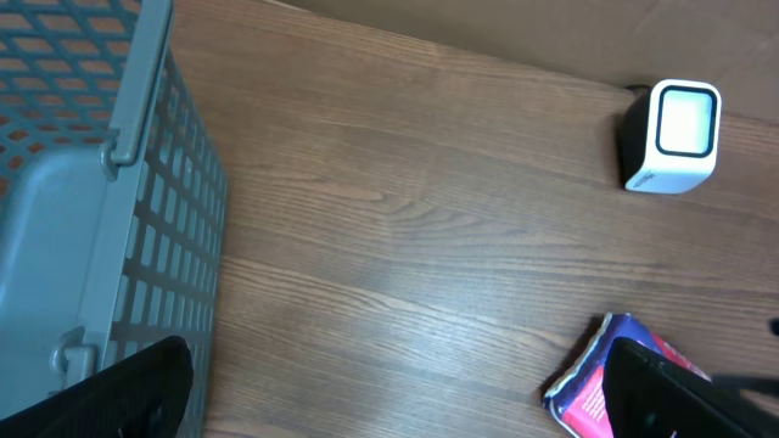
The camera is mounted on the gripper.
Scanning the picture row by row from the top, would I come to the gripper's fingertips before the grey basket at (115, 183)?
no

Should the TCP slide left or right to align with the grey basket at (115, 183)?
left

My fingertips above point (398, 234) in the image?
no

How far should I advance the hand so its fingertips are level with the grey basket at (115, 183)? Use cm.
12.5cm

